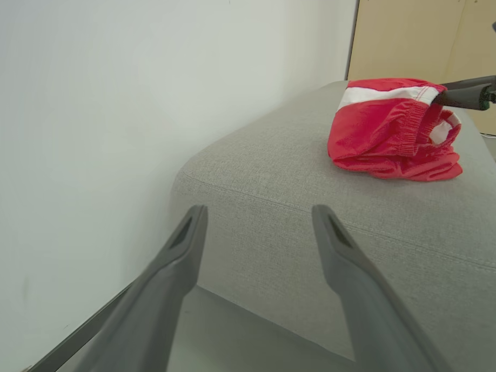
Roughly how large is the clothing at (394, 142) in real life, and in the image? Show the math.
Actual size ≈ 12.8 cm
Edge pixels: (394, 78), (394, 178)
Size in the image = 178 - 78 = 100 px
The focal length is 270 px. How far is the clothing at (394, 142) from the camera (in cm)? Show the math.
Distance = focal length × actual size / size in the image = 270 × 12.8 / 100 = 34.6 cm
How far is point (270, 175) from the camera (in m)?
0.39
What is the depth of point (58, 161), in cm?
38.5
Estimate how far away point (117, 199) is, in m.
0.49
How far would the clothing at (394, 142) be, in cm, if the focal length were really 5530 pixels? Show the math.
Distance = focal length × actual size / size in the image = 5530 × 12.8 / 100 = 707.8 cm
